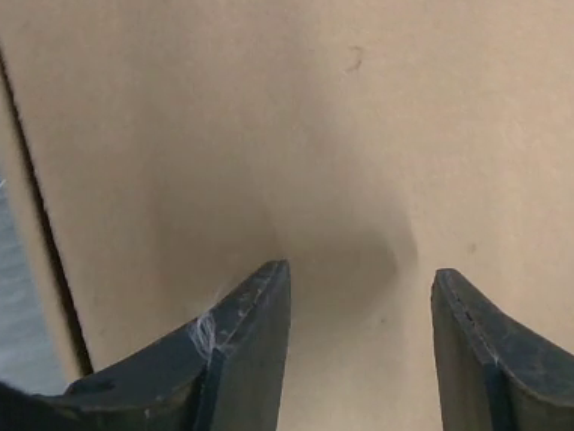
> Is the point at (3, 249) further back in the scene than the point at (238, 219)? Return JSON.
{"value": true}
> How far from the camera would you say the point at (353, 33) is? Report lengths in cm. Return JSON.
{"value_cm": 14.8}
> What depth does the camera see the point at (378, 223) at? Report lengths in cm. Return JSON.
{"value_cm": 15.7}
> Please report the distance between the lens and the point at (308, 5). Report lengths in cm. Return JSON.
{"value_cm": 14.3}
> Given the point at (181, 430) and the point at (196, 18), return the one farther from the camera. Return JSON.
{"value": "point at (196, 18)"}
